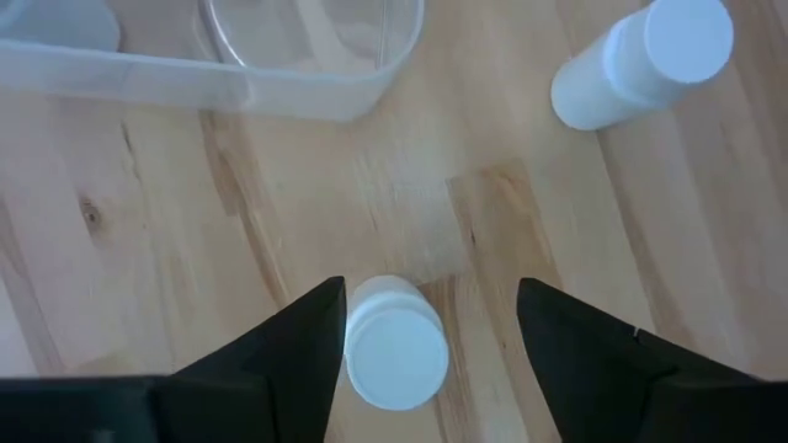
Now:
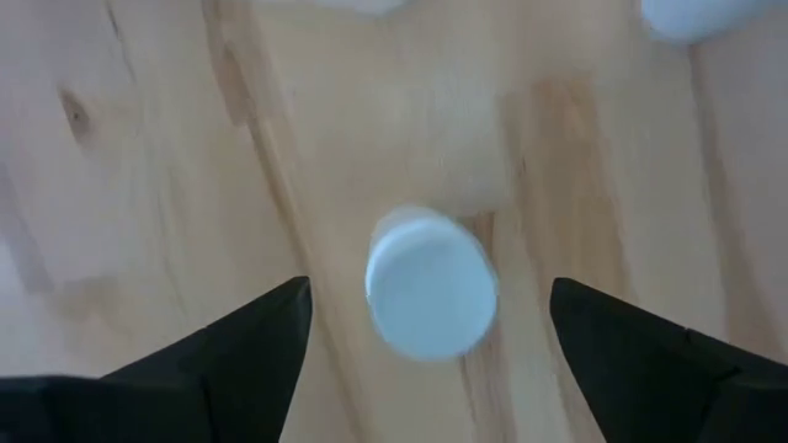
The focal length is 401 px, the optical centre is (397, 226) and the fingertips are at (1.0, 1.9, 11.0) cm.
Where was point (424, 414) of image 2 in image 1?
out of view
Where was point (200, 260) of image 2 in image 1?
[198, 335]
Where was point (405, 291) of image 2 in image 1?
[378, 350]
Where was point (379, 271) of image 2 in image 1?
[356, 334]
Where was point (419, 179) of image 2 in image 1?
[386, 252]
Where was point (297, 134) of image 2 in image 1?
[282, 220]
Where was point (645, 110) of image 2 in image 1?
[570, 185]
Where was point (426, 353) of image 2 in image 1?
[397, 406]
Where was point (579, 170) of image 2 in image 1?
[521, 238]
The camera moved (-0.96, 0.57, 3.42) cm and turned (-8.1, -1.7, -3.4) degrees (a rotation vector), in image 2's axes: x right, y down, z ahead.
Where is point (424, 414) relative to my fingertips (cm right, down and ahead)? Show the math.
Match in image 1: out of view, so can't triangulate
Depth by eye ≈ 21.2 cm
Right of the camera = (x - centre x) · depth / focal length = (424 - 397) · 21.2 / 401 = 1.4 cm
Down from the camera = (y - centre y) · depth / focal length = (414 - 226) · 21.2 / 401 = 9.9 cm
From the fingertips = (right, down, depth) - fingertips = (1.4, 9.9, 21.2) - (1.0, 1.9, 11.0) = (0.4, 8.0, 10.2) cm
Between the fingers? no
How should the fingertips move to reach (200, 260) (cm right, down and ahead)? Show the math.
Match in image 1: (198, 335)
Lens distortion: small
Without the rotation = (198, 335) rotated by (8.1, 1.7, 3.4) degrees = (213, 264)
Shift in x = 213 - 200 = 13 px
Pixels from centre = 213 - 397 = -184 px
Depth = (focal length · move right - pixels from centre · move ahead) / shift = (401 · (-0.96) - (-184) · 3.42) / 13 = (-384.96 - (-629.28)) / 13 = 244.32 / 13 = 18.8 cm
Right of the camera = (x - centre x) · depth / focal length = (200 - 397) · 18.8 / 401 = -9.2 cm
Down from the camera = (y - centre y) · depth / focal length = (260 - 226) · 18.8 / 401 = 1.6 cm
From the fingertips = (right, down, depth) - fingertips = (-9.2, 1.6, 18.8) - (1.0, 1.9, 11.0) = (-10.2, -0.3, 7.8) cm
Between the fingers? no
